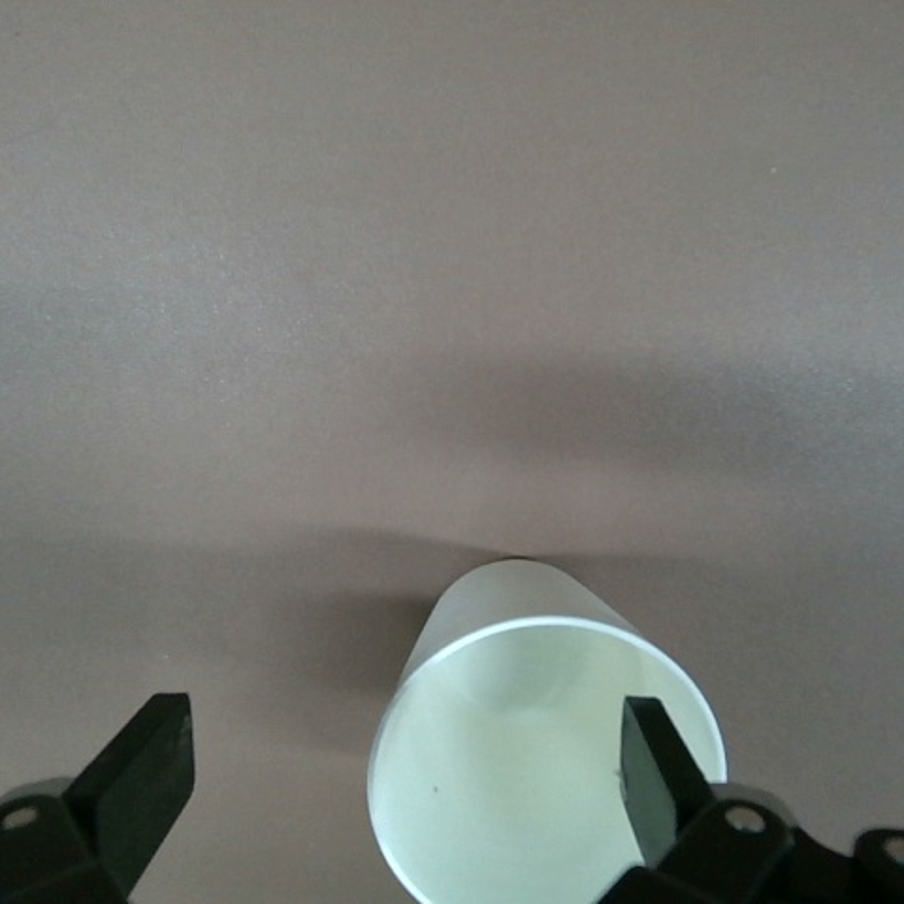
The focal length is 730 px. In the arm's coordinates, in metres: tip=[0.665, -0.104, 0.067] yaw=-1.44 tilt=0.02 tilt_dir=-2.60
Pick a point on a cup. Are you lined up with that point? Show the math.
Cup: at (522, 756)
Spot straight below the gripper: (406, 732)
Offset right in the image ≈ 0.032 m
Offset up in the image ≈ -0.034 m
Image right, in the arm's axes = (cos(yaw), sin(yaw)) = (cos(-1.44), sin(-1.44)) = (0.130, -0.991)
Image up, in the arm's axes = (-sin(yaw), cos(yaw)) = (0.991, 0.130)
Move = offset right × image right + offset up × image up = 0.032 × (0.130, -0.991) + (-0.034) × (0.991, 0.130) = (-0.030, -0.036) m
Goal = tip + move = (0.665, -0.104) + (-0.030, -0.036) = (0.635, -0.140) m
Distance to move = √((-0.030)² + (-0.036)²) = 0.047 m
Lined up (within 0.02 m)? 0.047 ≥ 0.02, so no
